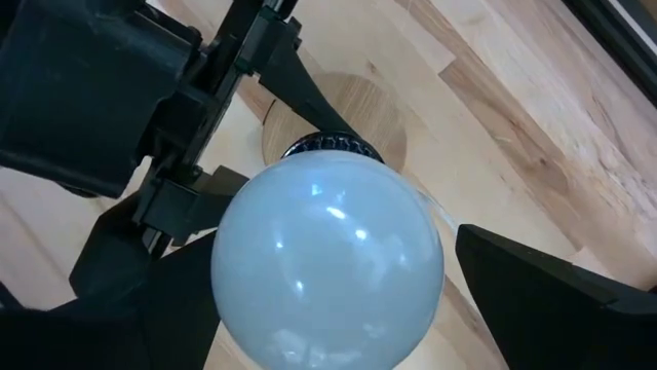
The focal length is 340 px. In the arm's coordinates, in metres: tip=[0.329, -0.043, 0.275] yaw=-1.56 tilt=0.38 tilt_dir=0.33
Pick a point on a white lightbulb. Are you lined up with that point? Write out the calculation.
White lightbulb: pixel (329, 268)
Where the gripper would land: (359, 241)
Gap right in the image ≈ -0.006 m
Gap up in the image ≈ -0.001 m
Image right, in the arm's axes = (cos(yaw), sin(yaw)) = (cos(-1.56), sin(-1.56)) = (0.011, -1.000)
Image up, in the arm's axes = (-sin(yaw), cos(yaw)) = (1.000, 0.011)
Move = gap right · image right + gap up · image up = -0.006 · (0.011, -1.000) + (-0.001) · (1.000, 0.011) = (-0.001, 0.006) m
Target = tip + move = (0.329, -0.043) + (-0.001, 0.006) = (0.328, -0.037) m
Length of the move = √((-0.001)² + 0.006²) = 0.006 m
Lined up (within 0.02 m)? 0.006 < 0.02, so yes
